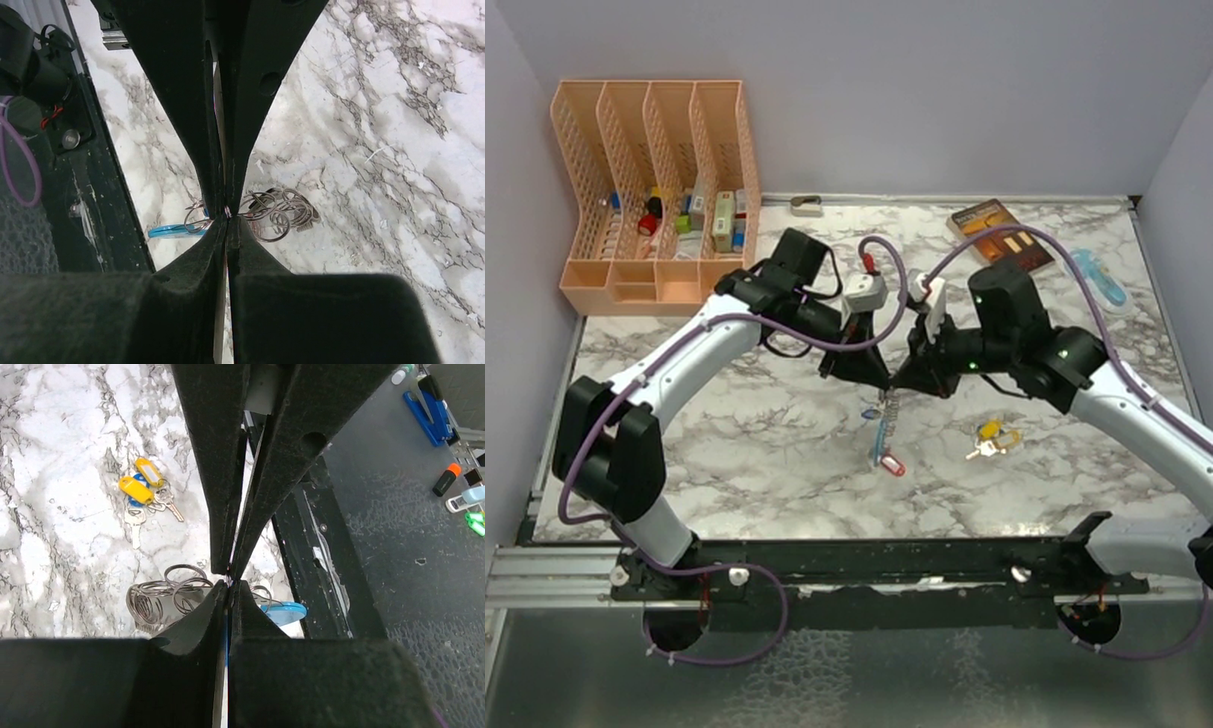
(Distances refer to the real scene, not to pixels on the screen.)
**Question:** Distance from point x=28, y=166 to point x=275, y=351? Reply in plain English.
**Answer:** In the real scene, point x=275, y=351 and point x=28, y=166 are separated by 52.9cm, point to point.

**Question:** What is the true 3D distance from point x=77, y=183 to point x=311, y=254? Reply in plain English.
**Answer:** The distance from point x=77, y=183 to point x=311, y=254 is 33.5cm.

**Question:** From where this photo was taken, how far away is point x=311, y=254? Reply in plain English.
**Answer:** The camera sees point x=311, y=254 at a depth of 34.2cm.

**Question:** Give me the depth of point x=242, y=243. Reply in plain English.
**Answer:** The distance from the camera to point x=242, y=243 comes out to 10.2cm.

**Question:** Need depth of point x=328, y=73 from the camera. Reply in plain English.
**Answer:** Looking through the camera, point x=328, y=73 is about 36.9cm away.

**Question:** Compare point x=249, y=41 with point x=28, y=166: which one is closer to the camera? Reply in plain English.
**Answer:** Point x=249, y=41 and point x=28, y=166 differ in depth, and the closer of them is point x=249, y=41.

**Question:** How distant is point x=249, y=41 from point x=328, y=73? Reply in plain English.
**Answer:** A string stretched from point x=328, y=73 to point x=249, y=41 would measure 32.4cm.

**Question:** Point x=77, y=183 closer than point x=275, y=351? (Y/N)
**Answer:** N.

